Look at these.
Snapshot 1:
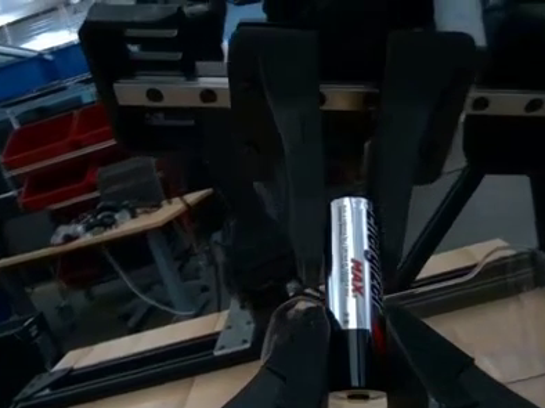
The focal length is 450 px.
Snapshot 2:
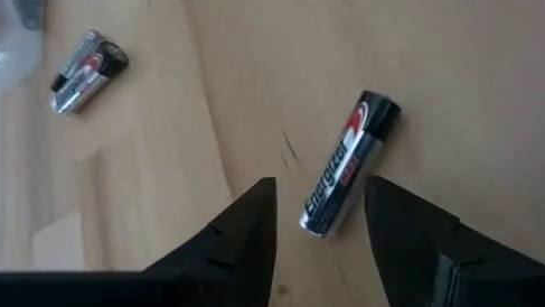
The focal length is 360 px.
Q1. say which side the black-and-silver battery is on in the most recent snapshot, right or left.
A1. Left.

